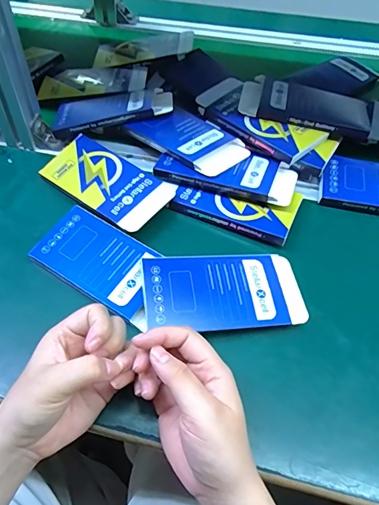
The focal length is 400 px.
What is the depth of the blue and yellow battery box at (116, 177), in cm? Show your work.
Edge pixels: (61, 150), (157, 212)
Actual span ≈ 13.3 cm
Span in pixels = √((157 - 61)² + (212 - 150)²) = 114 px
Distance from the camera = focal length × actual span / span in pixels = 400 × 13.3 / 114 = 46.7 cm
